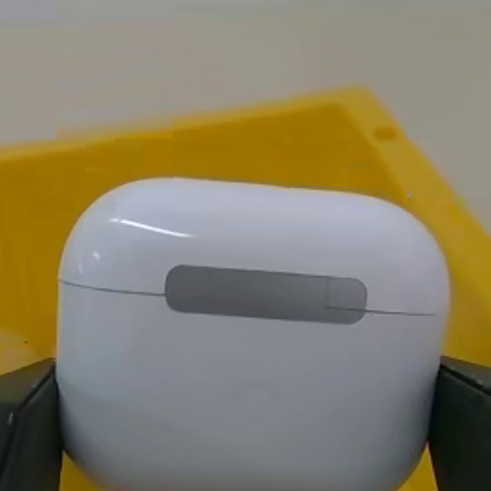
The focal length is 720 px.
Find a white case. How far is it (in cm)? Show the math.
Pixel: (250, 344)
Endpoints: (59, 331), (437, 364)
Size in pixels = √((437 − 59)² + (364 − 331)²) = 379 px
Physical size ≈ 4.7 cm
Distance = focal length × physical size ÷ size in pixels = 720 × 4.7 ÷ 379 = 8.9 cm
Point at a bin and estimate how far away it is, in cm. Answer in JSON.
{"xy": [0, 252], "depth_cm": 17.5}
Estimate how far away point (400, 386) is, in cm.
8.8
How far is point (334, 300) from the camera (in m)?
0.085
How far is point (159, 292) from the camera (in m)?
0.086
